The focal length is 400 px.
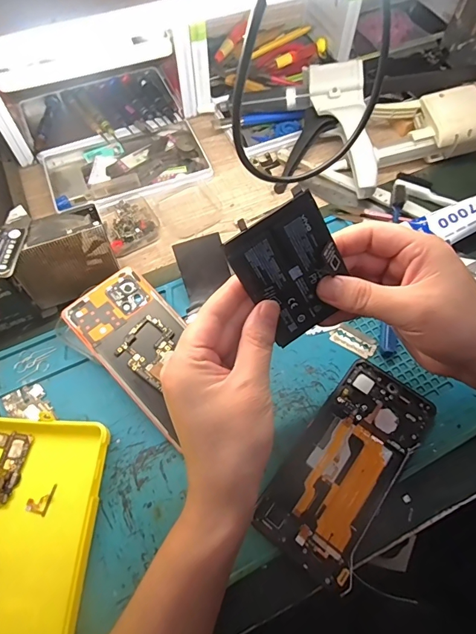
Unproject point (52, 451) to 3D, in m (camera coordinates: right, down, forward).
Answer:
(-0.145, 0.106, 0.313)

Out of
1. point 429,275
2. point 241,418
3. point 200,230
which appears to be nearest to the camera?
point 241,418

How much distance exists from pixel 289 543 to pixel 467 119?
44.6 cm

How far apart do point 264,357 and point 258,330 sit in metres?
0.017

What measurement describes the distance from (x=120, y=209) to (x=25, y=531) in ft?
0.990

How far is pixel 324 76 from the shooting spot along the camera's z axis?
0.440m

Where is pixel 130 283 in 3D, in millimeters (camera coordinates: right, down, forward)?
(-98, -30, 364)

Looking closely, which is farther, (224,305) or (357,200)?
(357,200)

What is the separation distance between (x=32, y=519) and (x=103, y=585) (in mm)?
71

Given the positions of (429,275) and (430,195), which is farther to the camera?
(430,195)

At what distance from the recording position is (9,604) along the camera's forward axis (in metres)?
0.272

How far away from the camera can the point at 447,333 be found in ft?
0.792

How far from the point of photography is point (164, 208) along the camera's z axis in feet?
1.454

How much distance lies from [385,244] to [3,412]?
32.7 centimetres

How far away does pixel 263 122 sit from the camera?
489 millimetres

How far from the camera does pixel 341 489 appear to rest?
30.7cm

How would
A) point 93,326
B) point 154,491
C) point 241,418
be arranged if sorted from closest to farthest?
1. point 241,418
2. point 154,491
3. point 93,326

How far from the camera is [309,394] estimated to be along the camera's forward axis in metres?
0.345

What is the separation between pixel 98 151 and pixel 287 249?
33.0 cm

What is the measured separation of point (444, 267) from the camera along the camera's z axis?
0.249 metres

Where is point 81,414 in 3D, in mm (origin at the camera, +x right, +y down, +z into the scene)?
(-131, 81, 334)

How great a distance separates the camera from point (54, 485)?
1.005 ft

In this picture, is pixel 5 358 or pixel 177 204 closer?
pixel 5 358
